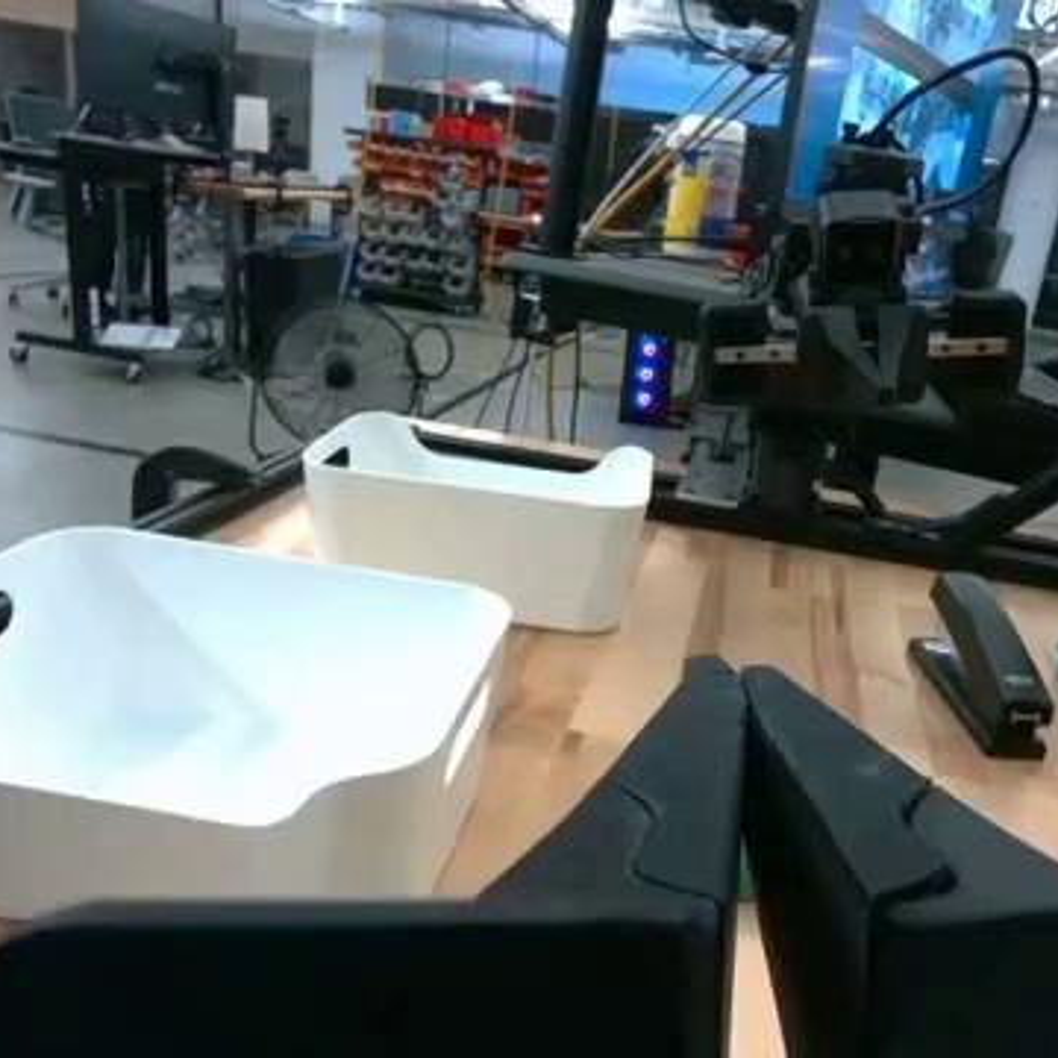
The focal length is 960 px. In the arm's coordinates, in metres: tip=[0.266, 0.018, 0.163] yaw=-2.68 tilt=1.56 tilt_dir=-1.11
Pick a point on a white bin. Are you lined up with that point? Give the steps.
White bin: pixel (521, 530)
Spot straight below the gripper: below the picture
Gap right in the picture ≈ -0.064 m
Gap up in the picture ≈ 0.386 m
Picture right, in the arm's axes = (cos(yaw), sin(yaw)) = (cos(-2.68), sin(-2.68)) = (-0.895, -0.445)
Picture up, in the arm's axes = (-sin(yaw), cos(yaw)) = (0.445, -0.895)
Move = gap right * picture right + gap up * picture up = -0.064 * (-0.895, -0.445) + 0.386 * (0.445, -0.895) = (0.229, -0.317) m
Target = tip + move = (0.266, 0.018) + (0.229, -0.317) = (0.495, -0.299) m
Distance to move = sqrt(0.229^2 + (-0.317)^2) = 0.391 m
Lined up (within 0.02 m)? 0.391 >= 0.02, so no
